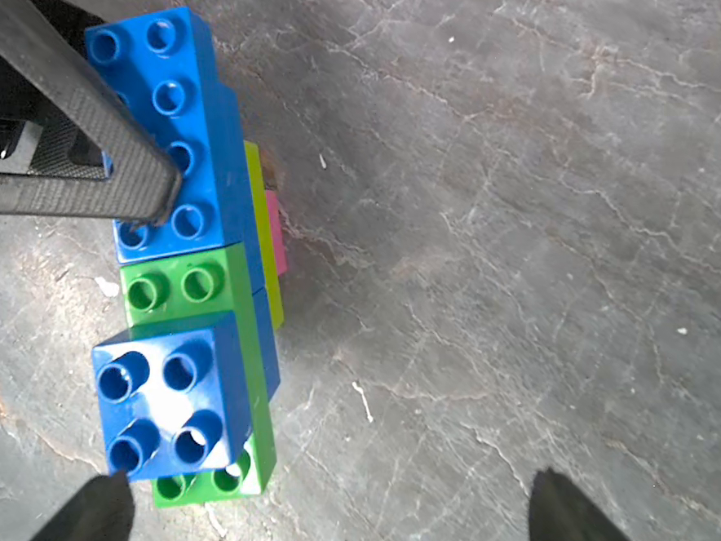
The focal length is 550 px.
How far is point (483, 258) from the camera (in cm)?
21.8
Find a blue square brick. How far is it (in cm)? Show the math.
Position in the image: (169, 369)
Endpoints: (100, 409), (247, 386)
Apparent span = √((247 − 100)² + (409 − 386)²) = 149 px
Real span ≈ 3.6 cm
Distance from the camera = focal length × real span ÷ apparent span = 550 × 3.6 ÷ 149 = 13.3 cm
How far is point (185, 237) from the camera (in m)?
0.148
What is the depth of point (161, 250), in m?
0.151
